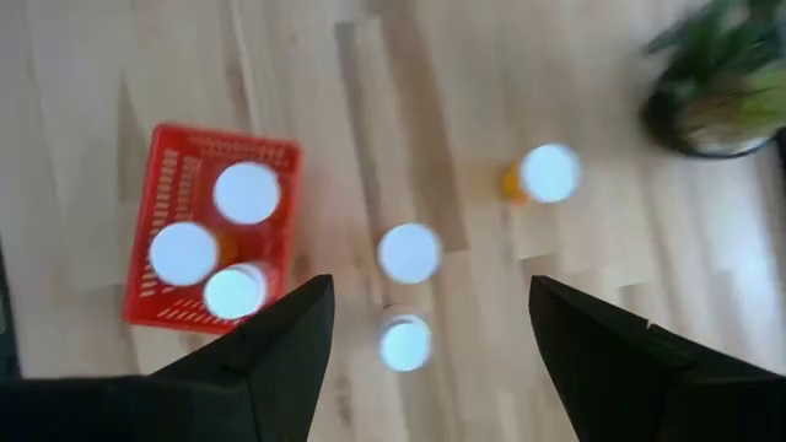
### For a two-finger grasp, how wide is the white cap at pixel x=247, y=192?
46 millimetres

### Please tell me the depth of the white cap at pixel x=247, y=192 as seen from the camera.
291 millimetres

### For this image, determine the depth of the red slatted plastic basket.
331 millimetres

